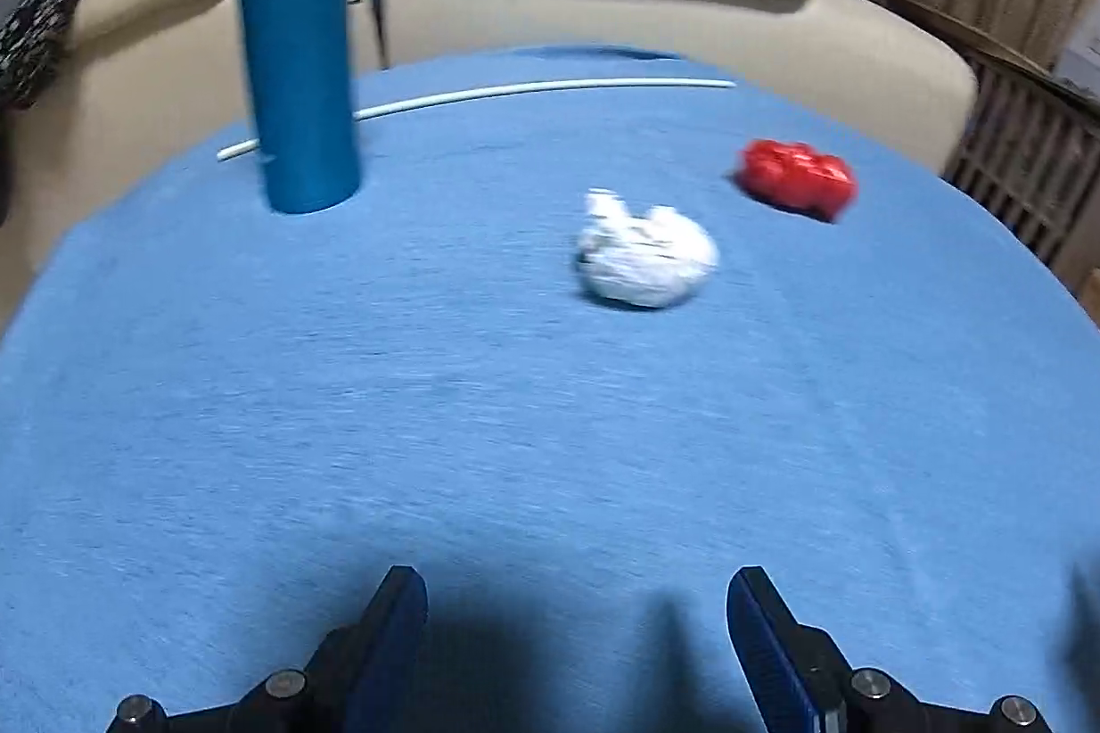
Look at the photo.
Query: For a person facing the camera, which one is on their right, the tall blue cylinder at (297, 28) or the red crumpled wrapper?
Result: the tall blue cylinder
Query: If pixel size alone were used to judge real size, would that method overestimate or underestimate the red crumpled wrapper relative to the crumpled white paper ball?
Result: underestimate
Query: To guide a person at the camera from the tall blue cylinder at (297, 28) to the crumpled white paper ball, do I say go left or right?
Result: right
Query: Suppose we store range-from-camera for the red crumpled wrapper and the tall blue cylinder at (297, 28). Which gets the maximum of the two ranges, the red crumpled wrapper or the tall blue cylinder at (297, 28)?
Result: the red crumpled wrapper
